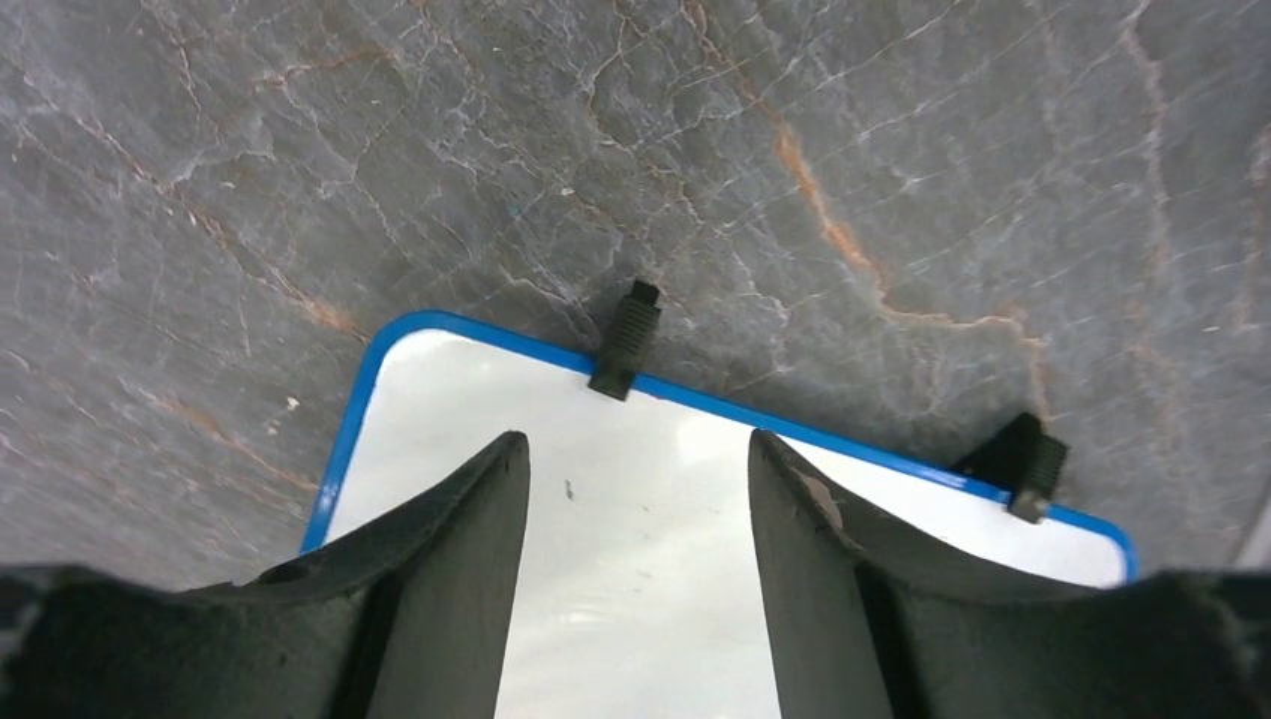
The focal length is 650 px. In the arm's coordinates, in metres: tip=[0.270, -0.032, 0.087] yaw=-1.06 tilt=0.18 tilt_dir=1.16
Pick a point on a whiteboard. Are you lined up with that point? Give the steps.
Whiteboard: pixel (637, 584)
Going straight down, the gripper lands at: (664, 255)
Gap right in the image ~ -0.003 m
Gap up in the image ~ -0.095 m
Image right, in the arm's axes = (cos(yaw), sin(yaw)) = (cos(-1.06), sin(-1.06)) = (0.489, -0.872)
Image up, in the arm's axes = (-sin(yaw), cos(yaw)) = (0.872, 0.489)
Move = gap right * image right + gap up * image up = -0.003 * (0.489, -0.872) + (-0.095) * (0.872, 0.489) = (-0.084, -0.044) m
Goal = tip + move = (0.270, -0.032) + (-0.084, -0.044) = (0.186, -0.076) m
Length of the move = sqrt((-0.084)**2 + (-0.044)**2) = 0.095 m
Lined up (within 0.02 m)? 0.095 >= 0.02, so no
